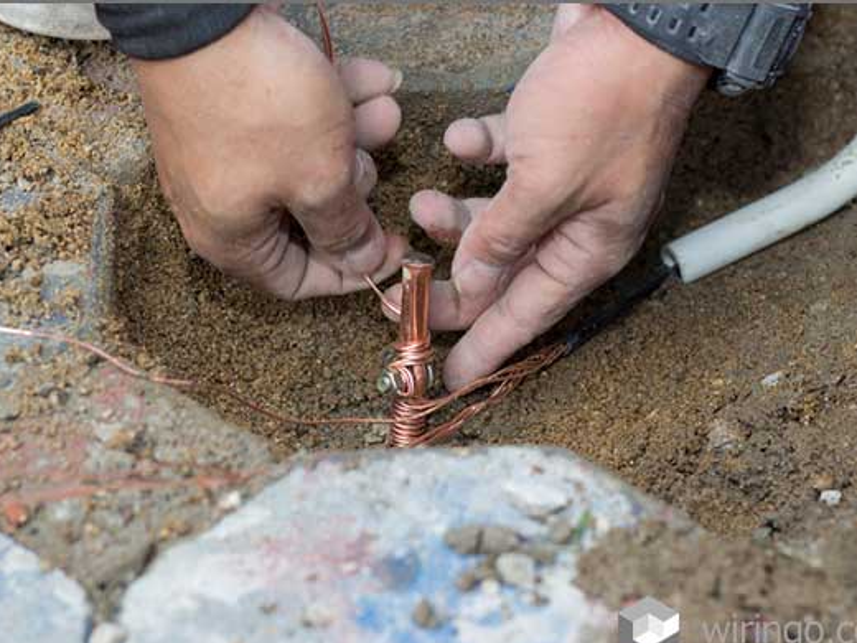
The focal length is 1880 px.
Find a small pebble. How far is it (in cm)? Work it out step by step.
Pixel: (536, 498)
Edges: (505, 492), (569, 502)
Size in the image = √((569 - 505)² + (502 - 492)²) = 65 px
Physical size ≈ 3.1 cm
Distance from the camera = focal length × physical size / size in the image = 1880 × 3.1 / 65 = 89.7 cm
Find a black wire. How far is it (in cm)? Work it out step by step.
Pixel: (617, 307)
Edges: (566, 352), (671, 267)
Size in the image = √((671 - 566)² + (352 - 267)²) = 135 px
Physical size ≈ 8.4 cm
Distance from the camera = focal length × physical size / size in the image = 1880 × 8.4 / 135 = 117.0 cm
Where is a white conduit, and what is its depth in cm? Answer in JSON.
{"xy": [811, 187], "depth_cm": 119.2}
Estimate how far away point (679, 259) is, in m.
1.180
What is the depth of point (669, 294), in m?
1.194
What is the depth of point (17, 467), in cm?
91.3
